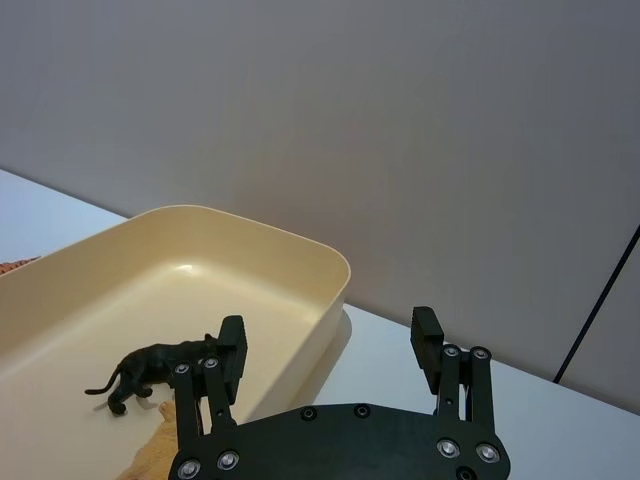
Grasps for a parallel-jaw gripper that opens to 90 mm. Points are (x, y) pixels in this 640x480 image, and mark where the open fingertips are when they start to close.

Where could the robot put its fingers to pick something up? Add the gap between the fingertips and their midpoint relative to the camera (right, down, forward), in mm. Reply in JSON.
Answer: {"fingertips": [[137, 346], [175, 389]], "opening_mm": 65, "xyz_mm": [-150, 114, 351]}

